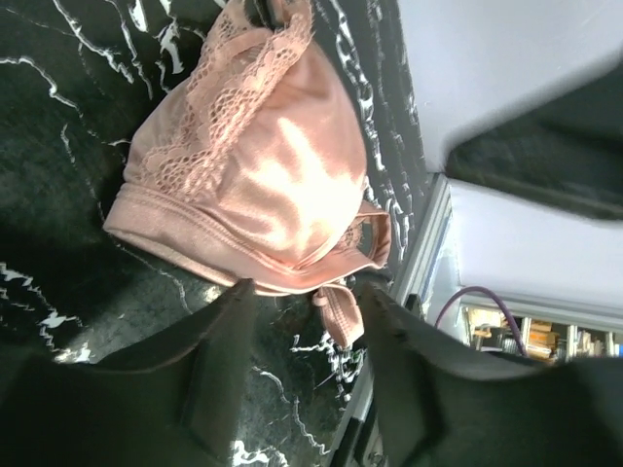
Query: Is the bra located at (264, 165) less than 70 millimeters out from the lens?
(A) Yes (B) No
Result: (B)
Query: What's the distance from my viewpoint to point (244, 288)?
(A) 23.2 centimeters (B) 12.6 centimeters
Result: (B)
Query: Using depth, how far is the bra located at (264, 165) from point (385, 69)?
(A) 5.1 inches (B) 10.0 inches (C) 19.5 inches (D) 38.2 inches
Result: (B)
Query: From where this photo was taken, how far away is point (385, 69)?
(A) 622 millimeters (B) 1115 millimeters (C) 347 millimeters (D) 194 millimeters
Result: (C)
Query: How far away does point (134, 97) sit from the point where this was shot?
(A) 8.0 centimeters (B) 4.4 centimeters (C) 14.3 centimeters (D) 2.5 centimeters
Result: (C)
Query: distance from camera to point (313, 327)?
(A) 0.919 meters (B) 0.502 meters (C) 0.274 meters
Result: (C)
